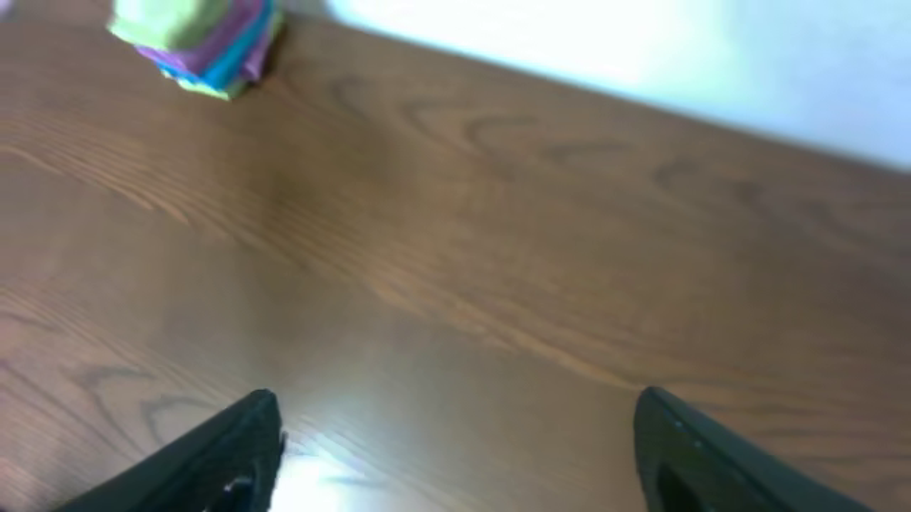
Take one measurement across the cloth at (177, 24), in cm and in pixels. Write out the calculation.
Real size ≈ 12.3 cm
Edge pixels: (108, 24), (215, 24)
Size in pixels = 215 − 108 = 107 px
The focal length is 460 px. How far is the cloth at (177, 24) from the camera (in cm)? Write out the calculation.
Depth = focal length × real size / size in pixels = 460 × 12.3 / 107 = 52.9 cm
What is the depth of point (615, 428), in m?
0.478
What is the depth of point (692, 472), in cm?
7.1
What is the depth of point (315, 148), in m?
0.613
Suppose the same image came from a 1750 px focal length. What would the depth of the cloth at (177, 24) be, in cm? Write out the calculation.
Depth = focal length × real size / size in pixels = 1750 × 12.3 / 107 = 201.2 cm
